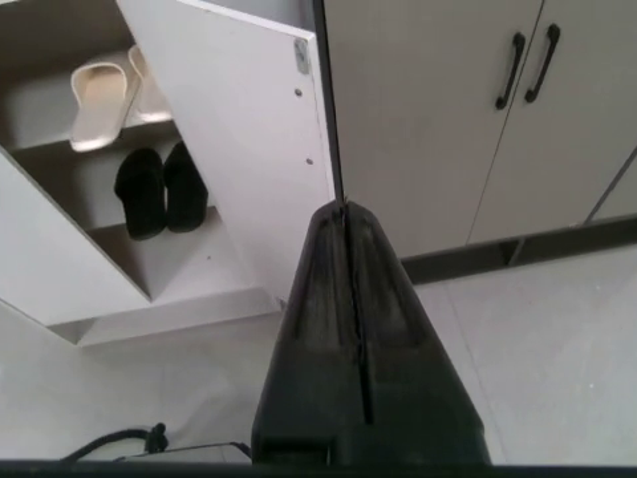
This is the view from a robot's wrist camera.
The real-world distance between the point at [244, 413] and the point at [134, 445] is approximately 0.276 meters.
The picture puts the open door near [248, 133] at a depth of 0.516 meters.
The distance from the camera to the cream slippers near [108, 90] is 0.704 meters.
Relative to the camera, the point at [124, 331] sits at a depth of 1.179 meters.
